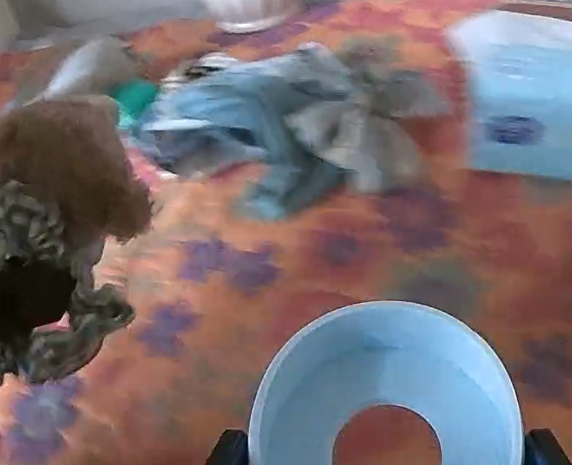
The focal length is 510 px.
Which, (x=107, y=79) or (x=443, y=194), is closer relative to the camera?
(x=443, y=194)

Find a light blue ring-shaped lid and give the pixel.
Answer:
(385, 450)

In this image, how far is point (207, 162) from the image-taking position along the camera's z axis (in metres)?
0.277

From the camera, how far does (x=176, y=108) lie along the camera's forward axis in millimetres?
275

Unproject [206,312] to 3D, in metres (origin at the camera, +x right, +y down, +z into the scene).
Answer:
(-0.036, 0.035, 0.222)

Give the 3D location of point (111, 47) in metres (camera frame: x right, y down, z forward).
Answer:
(-0.131, -0.137, 0.338)

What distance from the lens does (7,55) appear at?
52.1cm

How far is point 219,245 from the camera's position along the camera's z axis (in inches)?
9.78

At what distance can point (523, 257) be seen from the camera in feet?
0.656

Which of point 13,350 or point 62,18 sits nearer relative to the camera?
point 13,350

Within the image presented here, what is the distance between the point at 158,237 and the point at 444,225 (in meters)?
0.146

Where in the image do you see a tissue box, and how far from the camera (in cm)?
(549, 106), 19.3 cm

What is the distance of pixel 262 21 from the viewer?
40.7cm

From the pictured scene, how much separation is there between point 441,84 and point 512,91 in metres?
0.108

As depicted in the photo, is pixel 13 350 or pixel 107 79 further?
pixel 107 79

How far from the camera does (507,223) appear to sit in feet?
0.705

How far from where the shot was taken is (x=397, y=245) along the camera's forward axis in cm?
22.1

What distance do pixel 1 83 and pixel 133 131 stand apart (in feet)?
1.036

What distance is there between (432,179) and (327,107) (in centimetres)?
6.3
